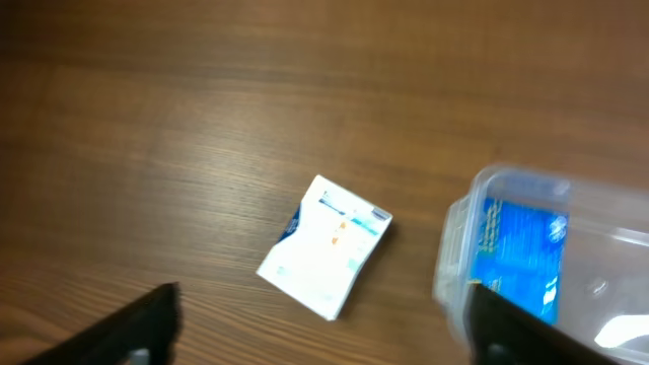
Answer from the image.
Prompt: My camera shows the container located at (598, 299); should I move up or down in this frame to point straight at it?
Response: down

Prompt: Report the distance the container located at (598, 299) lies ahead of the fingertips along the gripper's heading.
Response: approximately 16 cm

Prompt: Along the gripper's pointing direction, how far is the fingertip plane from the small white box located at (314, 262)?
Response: approximately 16 cm

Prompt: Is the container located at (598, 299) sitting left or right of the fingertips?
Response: right

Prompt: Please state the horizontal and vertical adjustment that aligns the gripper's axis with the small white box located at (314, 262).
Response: left 1 cm, down 12 cm

